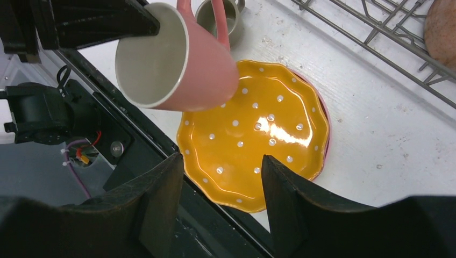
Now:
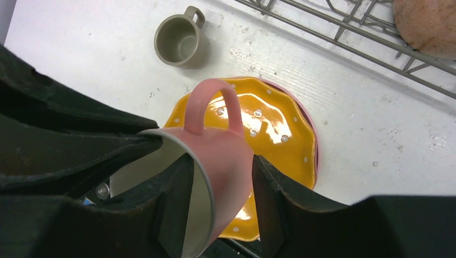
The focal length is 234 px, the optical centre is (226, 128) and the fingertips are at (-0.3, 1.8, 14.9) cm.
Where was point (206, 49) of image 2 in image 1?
[240, 33]
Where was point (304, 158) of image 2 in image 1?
[315, 146]
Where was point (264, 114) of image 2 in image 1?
[284, 101]
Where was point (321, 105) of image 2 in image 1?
[339, 104]
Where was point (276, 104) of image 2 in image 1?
[298, 92]
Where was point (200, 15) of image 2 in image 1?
[242, 0]
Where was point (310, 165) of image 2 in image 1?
[319, 154]
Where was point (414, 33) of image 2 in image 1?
[440, 49]
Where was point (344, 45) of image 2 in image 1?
[372, 50]
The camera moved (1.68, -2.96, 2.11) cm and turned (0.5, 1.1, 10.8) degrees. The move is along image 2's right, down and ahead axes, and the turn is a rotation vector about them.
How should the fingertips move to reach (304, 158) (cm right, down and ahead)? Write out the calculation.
In image 1: (315, 146)
Lens distortion: small
Without the rotation = (315, 146) rotated by (-0.5, -1.1, -10.8) degrees = (312, 131)
Disparity in y = 131 - 158 = -27 px
Pixels from centre = 131 - 128 = 3 px
Depth = (focal length * move down - pixels from centre * move ahead) / disparity = (234 * (-2.96) - 3 * 2.11) / (-27) = (-692.64 - 6.33) / (-27) = -698.97 / (-27) = 25.9 cm
Right of the camera = (x - centre x) * depth / focal length = (304 - 226) * 25.9 / 234 = 8.6 cm
Down from the camera = (y - centre y) * depth / focal length = (158 - 128) * 25.9 / 234 = 3.3 cm
Offset = (right, down, depth) - fingertips = (8.6, 3.3, 25.9) - (-0.3, 1.8, 14.9) = (8.9, 1.5, 11.0) cm
Would the fingertips close on that exact spot? no
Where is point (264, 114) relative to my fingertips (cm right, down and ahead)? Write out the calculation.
In image 1: (284, 101)
Lens distortion: small
Without the rotation = (284, 101) rotated by (-0.5, -1.1, -10.8) degrees = (273, 93)
Disparity in y = 93 - 114 = -21 px
Pixels from centre = 93 - 128 = -35 px
Depth = (focal length * move down - pixels from centre * move ahead) / disparity = (234 * (-2.96) - (-35) * 2.11) / (-21) = (-692.64 - (-73.85)) / (-21) = -618.79 / (-21) = 29.5 cm
Right of the camera = (x - centre x) * depth / focal length = (264 - 226) * 29.5 / 234 = 4.8 cm
Down from the camera = (y - centre y) * depth / focal length = (114 - 128) * 29.5 / 234 = -1.8 cm
Offset = (right, down, depth) - fingertips = (4.8, -1.8, 29.5) - (-0.3, 1.8, 14.9) = (5.1, -3.6, 14.6) cm
Would the fingertips close on that exact spot? no
